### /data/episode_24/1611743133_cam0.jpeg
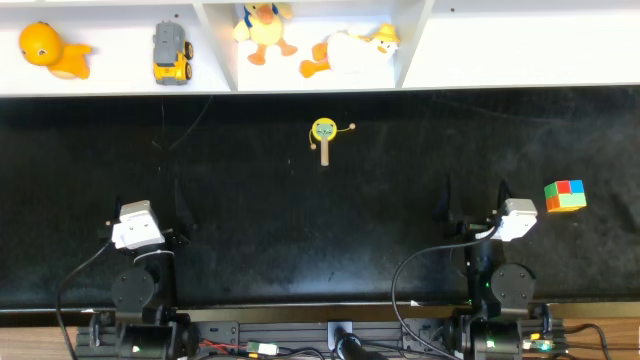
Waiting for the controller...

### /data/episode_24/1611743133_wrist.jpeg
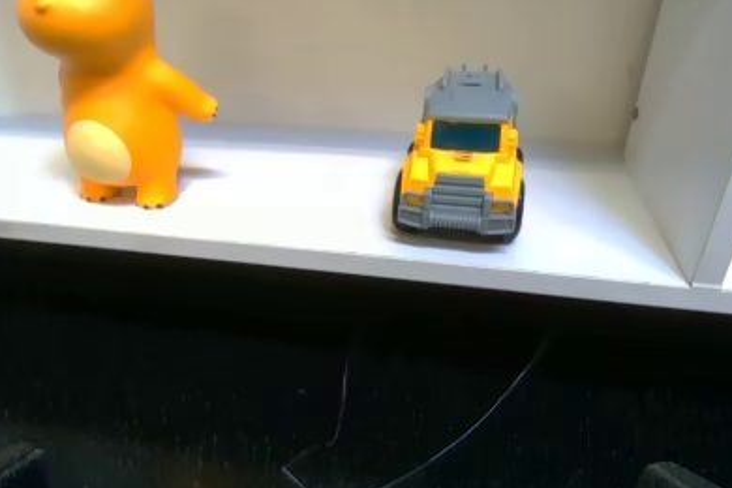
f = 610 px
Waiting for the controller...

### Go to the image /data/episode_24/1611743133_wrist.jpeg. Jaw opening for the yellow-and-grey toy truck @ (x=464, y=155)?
5.1 centimeters

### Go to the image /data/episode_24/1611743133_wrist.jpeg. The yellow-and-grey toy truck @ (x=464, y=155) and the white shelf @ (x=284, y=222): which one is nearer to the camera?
the yellow-and-grey toy truck

